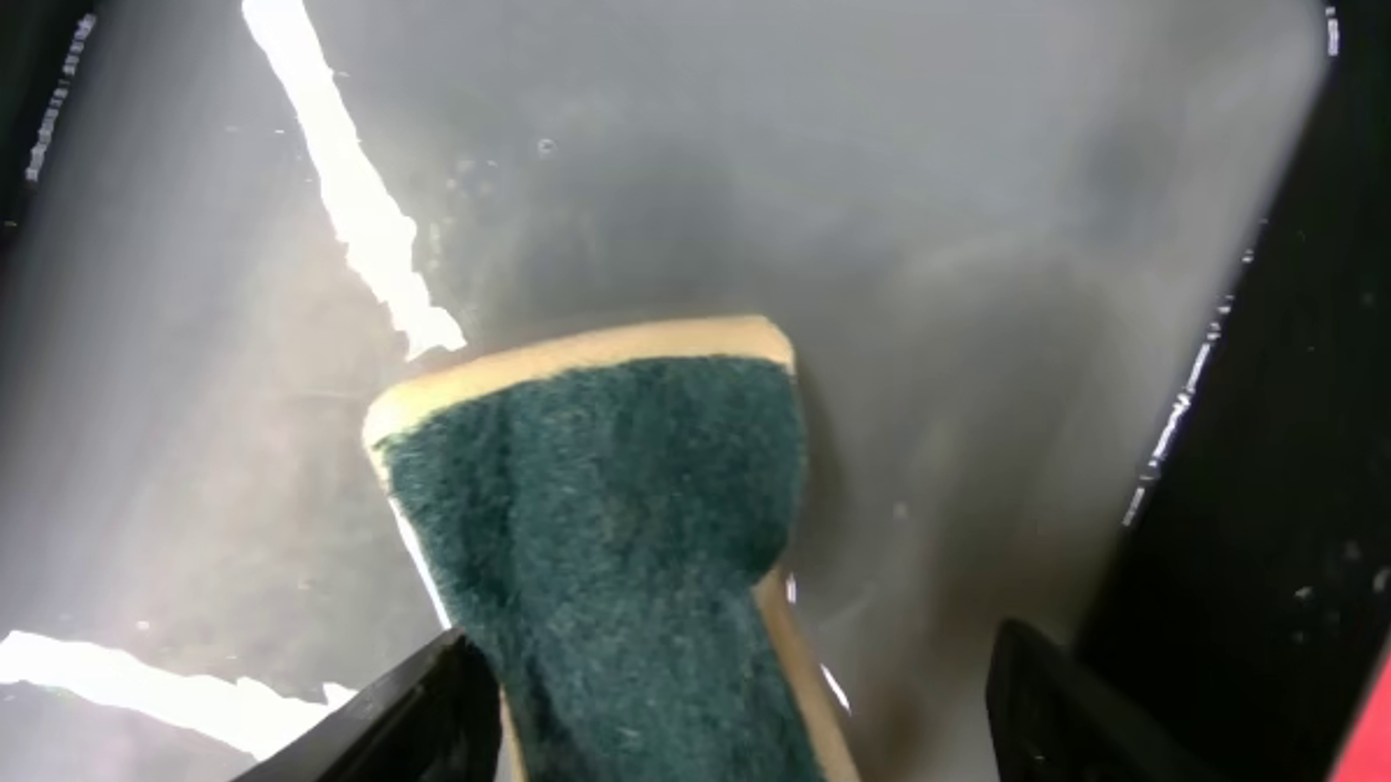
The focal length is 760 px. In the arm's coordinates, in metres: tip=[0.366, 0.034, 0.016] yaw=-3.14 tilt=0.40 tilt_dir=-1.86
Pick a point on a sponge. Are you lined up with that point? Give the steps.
Sponge: pixel (587, 459)
Where the gripper would land: (738, 662)
Gap right in the picture ≈ -0.018 m
Gap up in the picture ≈ 0.027 m
Picture right, in the arm's axes = (cos(yaw), sin(yaw)) = (cos(-3.14), sin(-3.14)) = (-1.000, -0.002)
Picture up, in the arm's axes = (-sin(yaw), cos(yaw)) = (0.002, -1.000)
Move = gap right × picture right + gap up × picture up = -0.018 × (-1.000, -0.002) + 0.027 × (0.002, -1.000) = (0.018, -0.027) m
Goal = tip + move = (0.366, 0.034) + (0.018, -0.027) = (0.384, 0.007) m
Length of the move = √(0.018² + (-0.027)²) = 0.032 m
Lined up (within 0.02 m)? 0.032 ≥ 0.02, so no
